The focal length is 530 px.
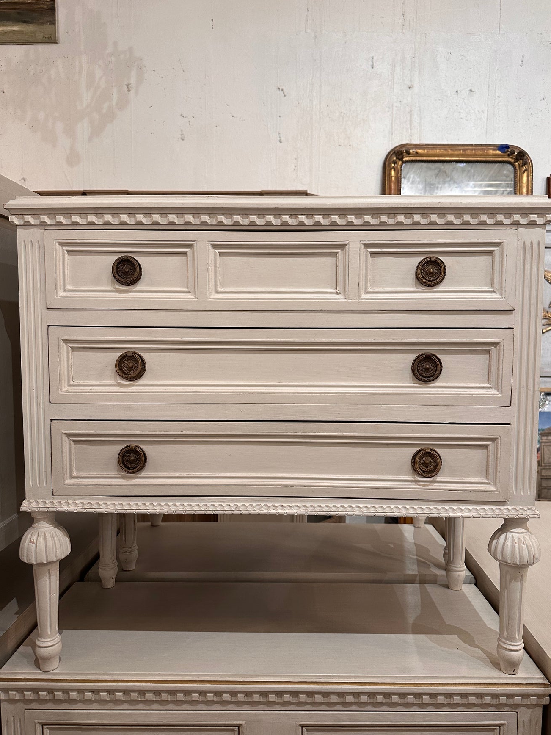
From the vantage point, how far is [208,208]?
39.3 inches

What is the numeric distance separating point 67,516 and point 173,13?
1.74 metres

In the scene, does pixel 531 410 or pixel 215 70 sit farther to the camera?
pixel 215 70

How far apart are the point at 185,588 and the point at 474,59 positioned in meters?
1.95

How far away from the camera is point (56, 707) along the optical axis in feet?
3.43

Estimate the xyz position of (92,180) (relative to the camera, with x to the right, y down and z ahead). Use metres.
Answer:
(-0.65, -0.66, 1.91)

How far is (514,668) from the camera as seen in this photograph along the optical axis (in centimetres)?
103

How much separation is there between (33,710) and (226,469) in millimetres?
617

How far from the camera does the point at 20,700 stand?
105 centimetres

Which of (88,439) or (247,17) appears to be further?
(247,17)

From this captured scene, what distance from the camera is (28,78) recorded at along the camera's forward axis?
6.19 ft

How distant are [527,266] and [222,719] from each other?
1053 mm

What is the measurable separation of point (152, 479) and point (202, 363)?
249 mm

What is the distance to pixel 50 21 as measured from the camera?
1859 millimetres

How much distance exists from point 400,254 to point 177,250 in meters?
0.43

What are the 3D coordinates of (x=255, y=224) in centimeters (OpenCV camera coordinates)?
(-4, -27, 101)

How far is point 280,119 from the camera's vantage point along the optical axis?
6.16ft

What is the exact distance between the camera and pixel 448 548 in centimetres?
142

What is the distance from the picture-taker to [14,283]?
121 centimetres

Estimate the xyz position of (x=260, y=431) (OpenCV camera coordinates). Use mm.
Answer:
(-29, 123, 1024)

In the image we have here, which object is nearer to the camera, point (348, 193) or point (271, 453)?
point (271, 453)
